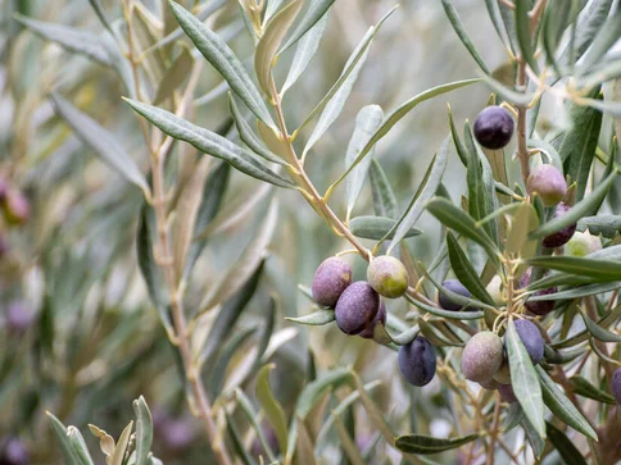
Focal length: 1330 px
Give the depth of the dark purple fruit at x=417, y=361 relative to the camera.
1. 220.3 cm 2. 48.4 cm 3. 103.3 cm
2
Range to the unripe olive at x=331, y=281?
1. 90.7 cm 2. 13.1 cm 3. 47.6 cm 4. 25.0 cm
3
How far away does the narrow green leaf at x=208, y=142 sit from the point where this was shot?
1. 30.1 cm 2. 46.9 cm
2
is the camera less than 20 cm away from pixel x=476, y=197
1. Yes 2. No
2
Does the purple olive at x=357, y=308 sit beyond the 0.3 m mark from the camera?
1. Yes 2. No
1
